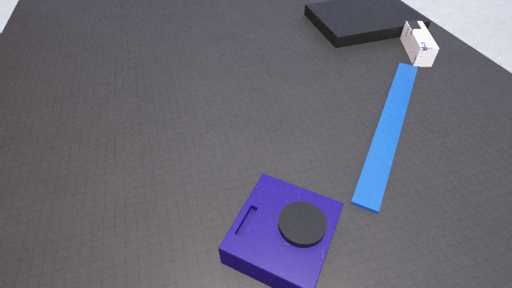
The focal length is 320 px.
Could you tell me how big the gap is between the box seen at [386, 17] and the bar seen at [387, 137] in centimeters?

around 7.6 cm

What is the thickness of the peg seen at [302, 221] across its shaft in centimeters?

around 4.1 cm

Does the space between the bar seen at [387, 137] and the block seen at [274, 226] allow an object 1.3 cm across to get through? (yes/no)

yes

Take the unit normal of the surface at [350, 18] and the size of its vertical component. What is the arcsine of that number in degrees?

around 90 degrees

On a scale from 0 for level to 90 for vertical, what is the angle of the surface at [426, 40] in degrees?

around 0 degrees

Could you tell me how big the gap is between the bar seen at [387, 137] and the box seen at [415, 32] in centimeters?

around 0.5 cm

